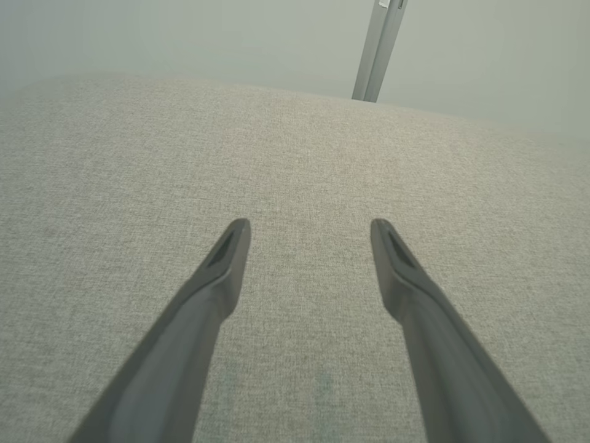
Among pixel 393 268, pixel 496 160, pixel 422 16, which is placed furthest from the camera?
pixel 422 16

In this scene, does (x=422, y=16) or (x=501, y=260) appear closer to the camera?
(x=501, y=260)

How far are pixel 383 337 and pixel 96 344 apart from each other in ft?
0.505

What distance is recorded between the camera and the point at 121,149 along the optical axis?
260 millimetres

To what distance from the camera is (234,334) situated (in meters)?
0.164

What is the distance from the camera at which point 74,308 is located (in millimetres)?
161

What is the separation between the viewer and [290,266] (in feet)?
0.639

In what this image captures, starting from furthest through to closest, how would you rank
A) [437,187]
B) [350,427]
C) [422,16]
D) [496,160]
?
[422,16]
[496,160]
[437,187]
[350,427]

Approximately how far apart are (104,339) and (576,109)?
3.752 ft

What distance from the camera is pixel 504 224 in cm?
24.7

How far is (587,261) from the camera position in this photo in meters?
0.230

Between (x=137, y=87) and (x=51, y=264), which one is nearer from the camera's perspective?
(x=51, y=264)

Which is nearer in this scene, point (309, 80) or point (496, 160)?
point (496, 160)

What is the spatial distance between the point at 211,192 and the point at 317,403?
6.33 inches

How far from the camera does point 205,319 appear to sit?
0.235 feet

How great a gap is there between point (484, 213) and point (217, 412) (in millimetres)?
251

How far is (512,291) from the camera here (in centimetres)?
20.2

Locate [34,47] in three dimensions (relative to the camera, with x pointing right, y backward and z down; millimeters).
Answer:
(-614, -662, -408)

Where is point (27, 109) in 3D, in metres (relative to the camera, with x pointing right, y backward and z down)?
(-0.288, -0.308, -0.121)

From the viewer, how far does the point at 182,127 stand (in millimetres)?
297

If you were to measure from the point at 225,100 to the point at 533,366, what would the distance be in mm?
379

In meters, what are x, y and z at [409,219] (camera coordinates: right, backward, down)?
(0.092, -0.237, -0.002)

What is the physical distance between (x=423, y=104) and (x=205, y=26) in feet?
1.888
